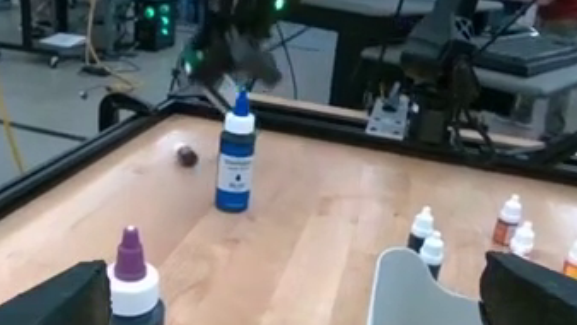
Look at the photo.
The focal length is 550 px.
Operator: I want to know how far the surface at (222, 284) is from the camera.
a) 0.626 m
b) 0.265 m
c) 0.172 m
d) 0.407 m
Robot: d)
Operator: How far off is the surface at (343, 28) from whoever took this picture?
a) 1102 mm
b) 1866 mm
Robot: a)
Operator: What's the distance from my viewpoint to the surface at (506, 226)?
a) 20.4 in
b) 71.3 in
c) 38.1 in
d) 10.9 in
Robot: a)
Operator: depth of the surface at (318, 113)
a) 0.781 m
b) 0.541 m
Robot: a)
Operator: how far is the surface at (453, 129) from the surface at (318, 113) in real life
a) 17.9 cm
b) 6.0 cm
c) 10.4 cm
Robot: a)
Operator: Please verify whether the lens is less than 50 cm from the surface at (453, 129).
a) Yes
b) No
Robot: b)
